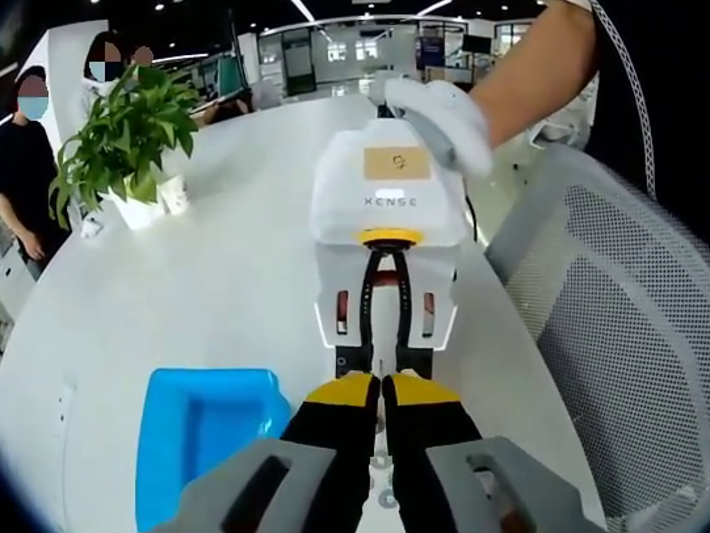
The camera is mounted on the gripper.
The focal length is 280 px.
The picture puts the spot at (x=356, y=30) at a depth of 367.3 cm.
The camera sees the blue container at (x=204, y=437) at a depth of 18.1 cm.
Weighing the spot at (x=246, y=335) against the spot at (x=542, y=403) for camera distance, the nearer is the spot at (x=542, y=403).
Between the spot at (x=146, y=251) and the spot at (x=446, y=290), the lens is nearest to the spot at (x=446, y=290).
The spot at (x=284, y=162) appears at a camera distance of 61.5 cm.
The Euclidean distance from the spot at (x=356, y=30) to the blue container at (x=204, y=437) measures 559.7 cm.
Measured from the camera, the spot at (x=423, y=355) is 15.7 cm away.
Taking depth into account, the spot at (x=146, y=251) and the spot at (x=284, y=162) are 37.5 cm apart.
